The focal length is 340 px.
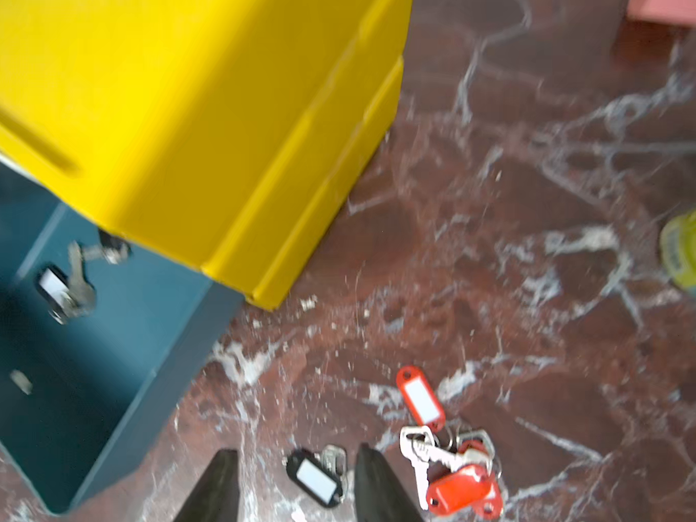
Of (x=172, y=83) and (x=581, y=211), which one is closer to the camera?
(x=172, y=83)

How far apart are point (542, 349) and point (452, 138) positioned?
0.18 meters

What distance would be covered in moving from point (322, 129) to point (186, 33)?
100 mm

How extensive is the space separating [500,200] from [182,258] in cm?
27.5

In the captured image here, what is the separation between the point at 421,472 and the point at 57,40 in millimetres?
321

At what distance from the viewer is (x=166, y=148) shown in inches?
3.99

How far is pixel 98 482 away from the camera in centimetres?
16.8

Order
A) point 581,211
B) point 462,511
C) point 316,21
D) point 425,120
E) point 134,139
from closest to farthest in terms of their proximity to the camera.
point 134,139
point 316,21
point 462,511
point 581,211
point 425,120

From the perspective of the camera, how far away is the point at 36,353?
234 mm

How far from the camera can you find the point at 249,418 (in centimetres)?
28.9

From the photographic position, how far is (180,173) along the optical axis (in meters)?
0.11

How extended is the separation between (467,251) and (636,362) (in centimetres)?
13.7

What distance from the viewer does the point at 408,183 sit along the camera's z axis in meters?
0.33

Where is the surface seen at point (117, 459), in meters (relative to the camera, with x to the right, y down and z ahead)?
(-0.130, 0.104, 0.174)

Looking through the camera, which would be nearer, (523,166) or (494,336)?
(494,336)

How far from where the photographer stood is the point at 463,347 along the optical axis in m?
0.30

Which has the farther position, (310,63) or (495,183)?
(495,183)

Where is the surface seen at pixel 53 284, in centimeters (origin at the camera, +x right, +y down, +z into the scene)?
(-23.5, 1.8, 24.1)

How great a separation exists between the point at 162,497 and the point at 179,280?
0.613ft

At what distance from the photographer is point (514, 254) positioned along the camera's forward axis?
0.31 m

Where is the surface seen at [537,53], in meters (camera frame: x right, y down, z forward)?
(0.169, -0.178, 0.351)

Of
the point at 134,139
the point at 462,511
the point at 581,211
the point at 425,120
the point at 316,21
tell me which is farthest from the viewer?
the point at 425,120

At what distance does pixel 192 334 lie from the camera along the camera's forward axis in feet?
0.61
